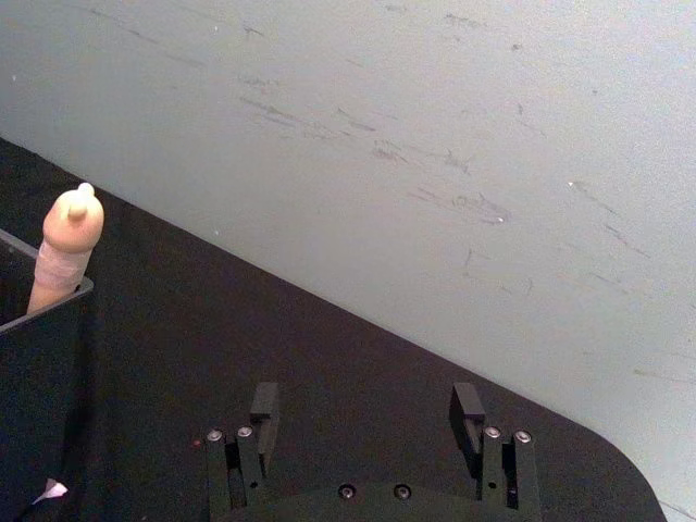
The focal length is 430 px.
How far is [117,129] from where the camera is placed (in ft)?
1.53

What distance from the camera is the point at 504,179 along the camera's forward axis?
0.37 m

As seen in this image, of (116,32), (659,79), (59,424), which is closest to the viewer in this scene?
(59,424)

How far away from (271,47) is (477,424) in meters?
0.37

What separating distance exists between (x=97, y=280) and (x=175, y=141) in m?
0.17

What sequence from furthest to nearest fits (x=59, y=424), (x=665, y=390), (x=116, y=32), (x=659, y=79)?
1. (x=116, y=32)
2. (x=665, y=390)
3. (x=659, y=79)
4. (x=59, y=424)

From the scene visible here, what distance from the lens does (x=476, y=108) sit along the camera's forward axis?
0.36 metres

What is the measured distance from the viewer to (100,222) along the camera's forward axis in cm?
14.8

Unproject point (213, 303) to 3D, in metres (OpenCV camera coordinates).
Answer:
(-0.118, 0.038, 0.384)

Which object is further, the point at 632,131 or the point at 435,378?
the point at 435,378

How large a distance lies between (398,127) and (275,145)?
0.12 m

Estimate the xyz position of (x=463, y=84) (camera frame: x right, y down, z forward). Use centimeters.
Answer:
(9.8, -14.7, 35.4)

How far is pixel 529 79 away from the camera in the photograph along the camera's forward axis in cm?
33.9

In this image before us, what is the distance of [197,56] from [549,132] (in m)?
0.33

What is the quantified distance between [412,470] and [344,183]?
0.838 feet

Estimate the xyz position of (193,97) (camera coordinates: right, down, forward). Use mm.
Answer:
(-153, -165, 428)

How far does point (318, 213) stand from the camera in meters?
0.43

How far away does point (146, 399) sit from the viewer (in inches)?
11.47

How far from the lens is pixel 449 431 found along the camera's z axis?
0.36m

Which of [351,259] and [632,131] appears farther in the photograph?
[351,259]

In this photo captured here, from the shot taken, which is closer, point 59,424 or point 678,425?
point 59,424

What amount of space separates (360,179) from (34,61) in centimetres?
38.8

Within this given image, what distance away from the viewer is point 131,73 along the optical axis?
439mm
